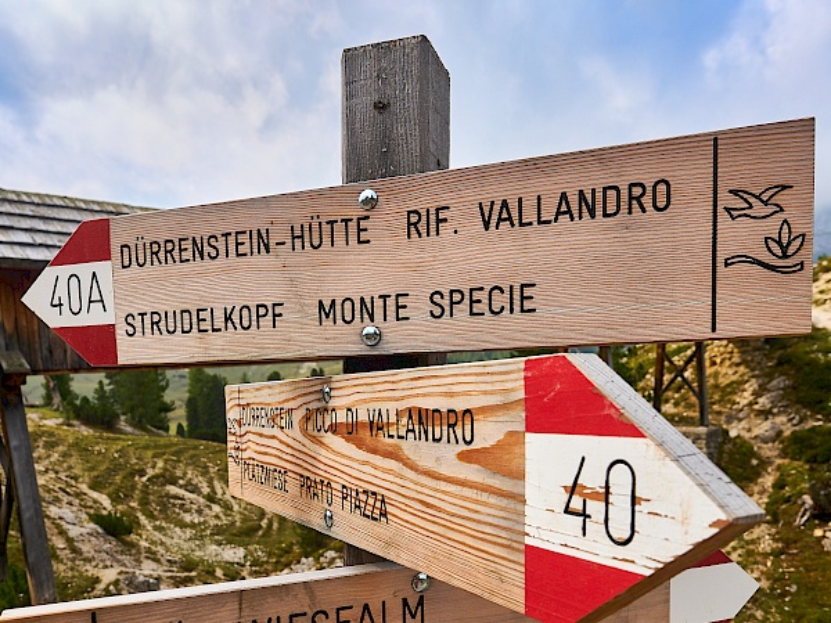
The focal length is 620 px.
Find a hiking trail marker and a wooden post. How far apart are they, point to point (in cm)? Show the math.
Hiking trail marker: at (456, 258), depth: about 50.1 cm
Wooden post: at (392, 147), depth: about 59.8 cm
Offset across the image: about 12.8 cm
Depth offset = 59.8 - 50.1 = 9.7 cm
Distance = sqrt(offset across the image^2 + depth offset^2) = sqrt(12.8^2 + 9.7^2) = 16.1 cm
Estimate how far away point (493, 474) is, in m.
0.436
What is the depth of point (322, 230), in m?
0.547
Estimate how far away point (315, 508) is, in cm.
58.8
